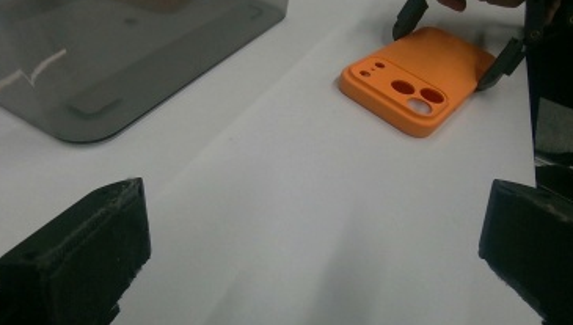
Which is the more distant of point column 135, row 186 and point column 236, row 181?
point column 236, row 181
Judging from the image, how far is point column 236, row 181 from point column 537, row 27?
about 23.9 cm
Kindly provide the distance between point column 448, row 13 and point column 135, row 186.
about 41.3 cm
